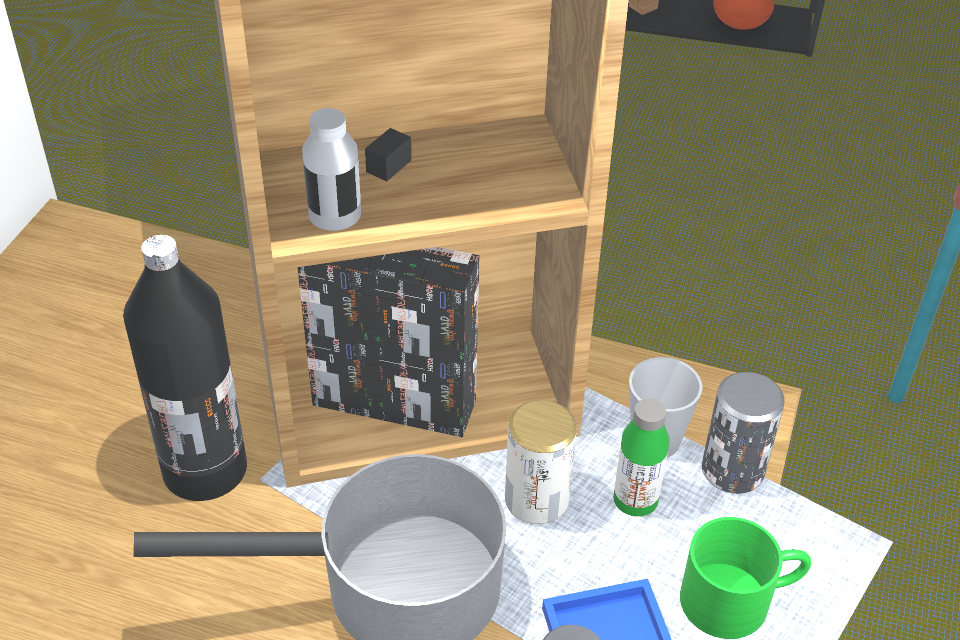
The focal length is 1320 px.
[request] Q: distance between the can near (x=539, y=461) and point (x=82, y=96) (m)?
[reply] roughly 1.95 m
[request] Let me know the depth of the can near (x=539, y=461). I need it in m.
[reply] roughly 1.26 m
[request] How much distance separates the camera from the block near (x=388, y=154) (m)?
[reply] roughly 1.20 m
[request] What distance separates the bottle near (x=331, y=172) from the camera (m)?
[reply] roughly 1.12 m
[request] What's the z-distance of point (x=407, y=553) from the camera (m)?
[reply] roughly 1.31 m
